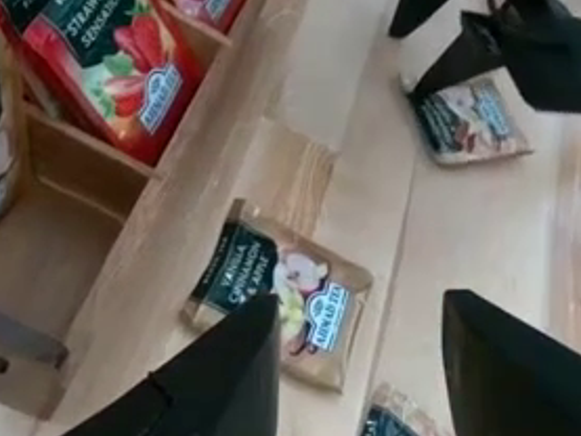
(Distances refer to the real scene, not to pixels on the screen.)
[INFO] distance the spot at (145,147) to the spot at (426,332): 157 mm
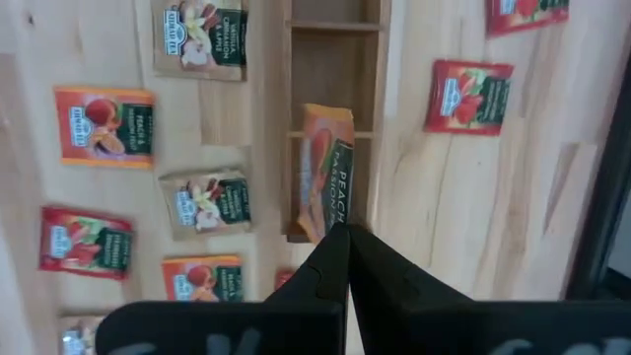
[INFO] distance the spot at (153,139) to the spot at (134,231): 89 mm
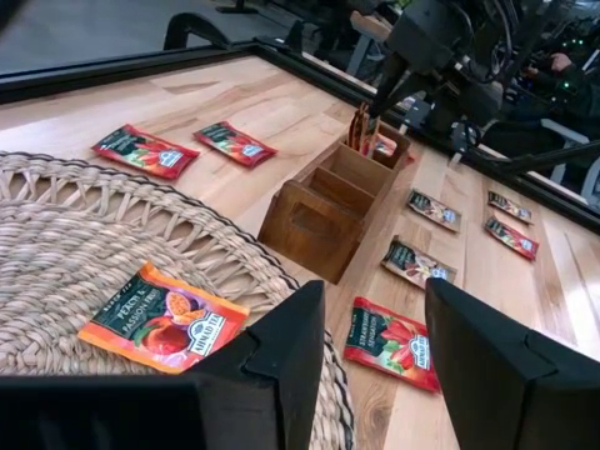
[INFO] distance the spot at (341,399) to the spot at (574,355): 205 mm
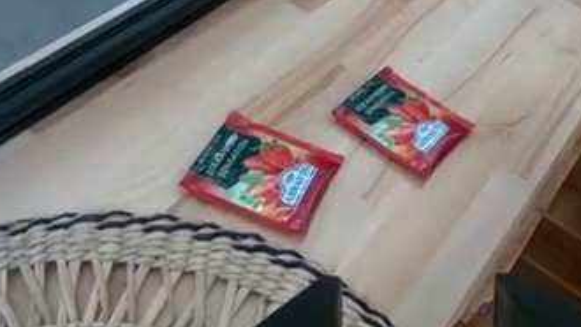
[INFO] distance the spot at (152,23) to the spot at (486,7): 265 mm
